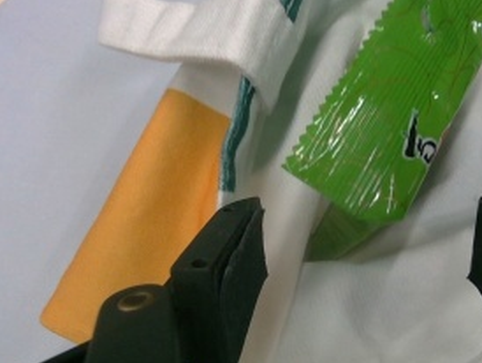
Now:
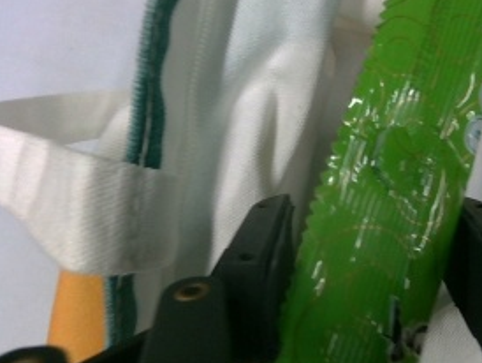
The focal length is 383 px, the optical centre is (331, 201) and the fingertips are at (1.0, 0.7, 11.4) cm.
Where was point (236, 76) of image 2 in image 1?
[339, 4]
